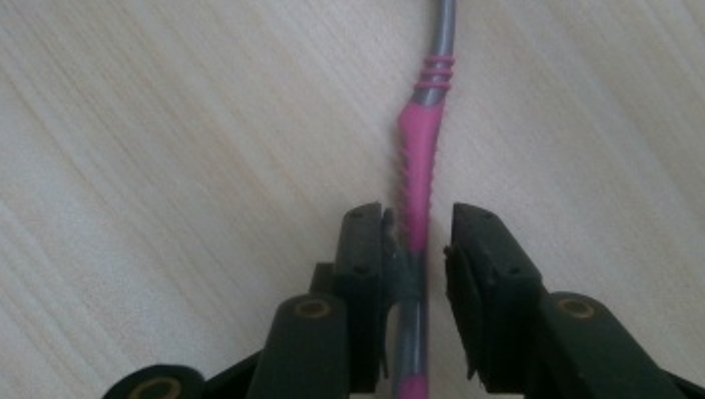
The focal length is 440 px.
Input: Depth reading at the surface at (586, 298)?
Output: about 69 millimetres
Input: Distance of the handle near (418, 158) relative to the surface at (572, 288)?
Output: about 60 millimetres
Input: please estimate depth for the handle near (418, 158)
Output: about 118 millimetres
